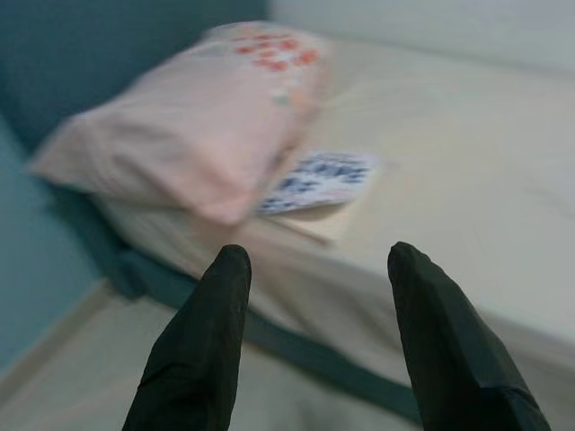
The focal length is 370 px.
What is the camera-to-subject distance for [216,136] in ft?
1.86

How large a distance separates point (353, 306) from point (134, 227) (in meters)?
0.45

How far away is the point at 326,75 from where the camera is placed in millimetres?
850

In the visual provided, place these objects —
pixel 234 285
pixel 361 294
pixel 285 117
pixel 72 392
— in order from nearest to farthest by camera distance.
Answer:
pixel 234 285 < pixel 361 294 < pixel 285 117 < pixel 72 392

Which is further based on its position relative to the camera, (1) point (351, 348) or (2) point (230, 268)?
(1) point (351, 348)

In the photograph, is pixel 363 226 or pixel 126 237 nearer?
pixel 363 226

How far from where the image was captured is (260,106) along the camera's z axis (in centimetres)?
63.6

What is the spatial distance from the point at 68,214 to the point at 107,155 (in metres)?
0.30

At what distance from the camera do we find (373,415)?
0.79 metres

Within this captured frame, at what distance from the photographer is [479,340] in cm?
6.6

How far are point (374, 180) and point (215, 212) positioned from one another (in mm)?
284

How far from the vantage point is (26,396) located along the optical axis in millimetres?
830

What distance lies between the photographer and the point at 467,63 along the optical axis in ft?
3.17

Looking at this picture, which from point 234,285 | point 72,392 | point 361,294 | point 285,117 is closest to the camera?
point 234,285

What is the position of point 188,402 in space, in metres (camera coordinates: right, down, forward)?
(-0.017, 0.032, 0.061)

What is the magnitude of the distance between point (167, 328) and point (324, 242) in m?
0.48

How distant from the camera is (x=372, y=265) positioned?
508 mm

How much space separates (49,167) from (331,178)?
0.48 metres

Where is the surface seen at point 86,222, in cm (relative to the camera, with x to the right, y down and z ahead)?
(-44.5, 1.8, 79.7)

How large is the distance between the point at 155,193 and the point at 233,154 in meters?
0.14

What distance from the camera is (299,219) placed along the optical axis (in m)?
0.57

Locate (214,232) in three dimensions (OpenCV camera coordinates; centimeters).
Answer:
(-11.9, 2.8, 57.7)

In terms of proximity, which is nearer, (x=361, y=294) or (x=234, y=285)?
(x=234, y=285)
